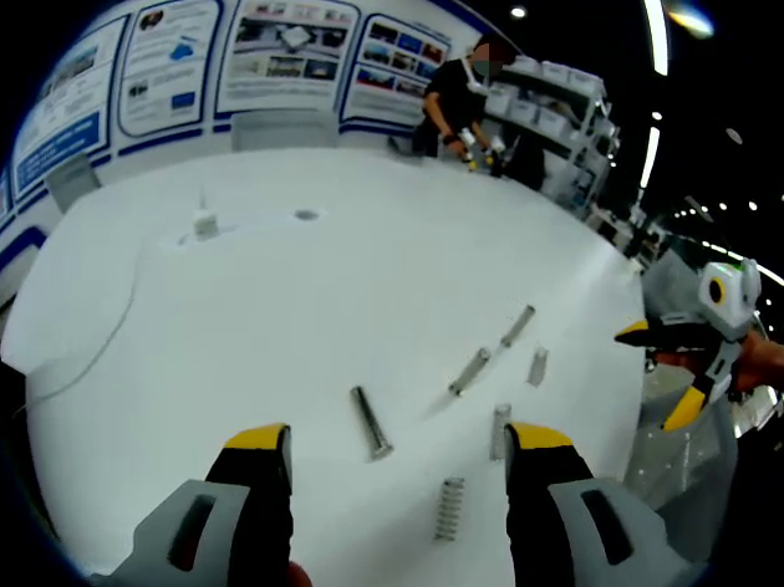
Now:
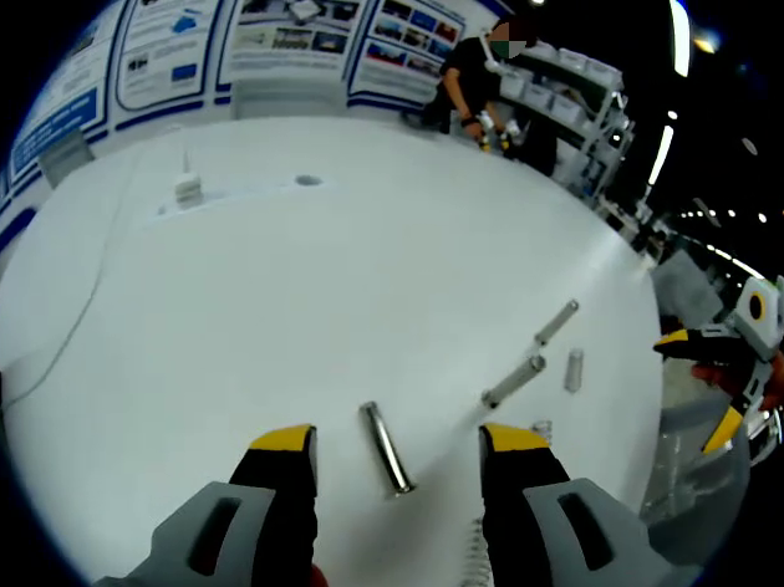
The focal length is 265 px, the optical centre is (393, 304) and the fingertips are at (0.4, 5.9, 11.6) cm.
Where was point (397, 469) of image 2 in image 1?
[378, 433]
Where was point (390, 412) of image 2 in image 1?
[374, 393]
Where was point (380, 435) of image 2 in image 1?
[365, 408]
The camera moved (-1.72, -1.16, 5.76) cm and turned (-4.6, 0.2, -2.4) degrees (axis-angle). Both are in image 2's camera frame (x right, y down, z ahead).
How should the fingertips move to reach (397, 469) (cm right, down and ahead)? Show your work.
Same point in image 1: (378, 433)
Lens distortion: too large to triangulate
Depth by eye ~ 12.2 cm
Right of the camera ~ 0.2 cm
Down from the camera ~ 8.8 cm
From the fingertips = (right, down, depth) - fingertips = (0.2, 8.8, 12.2) - (0.4, 5.9, 11.6) = (-0.2, 2.9, 0.6) cm
Would closing now pinch that exact spot? no
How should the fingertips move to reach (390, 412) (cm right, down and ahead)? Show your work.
Same point in image 1: (374, 393)
Lens distortion: small
Corrected for the turn = (374, 393) rotated by (4.6, -0.2, 2.4) degrees = (370, 369)
Shift in y = 369 - 412 = -43 px
Pixels from centre = 369 - 304 = 65 px
Depth = (focal length * move down - pixels from centre * move ahead) / shift = (265 * (-1.16) - 65 * 5.76) / (-43) = (-307.4 - 374.4) / (-43) = -681.8 / (-43) = 15.9 cm
Right of the camera ~ -0.2 cm
Down from the camera ~ 6.8 cm
From the fingertips = (right, down, depth) - fingertips = (-0.2, 6.8, 15.9) - (0.4, 5.9, 11.6) = (-0.6, 0.9, 4.3) cm
Would closing now pinch that exact spot? no
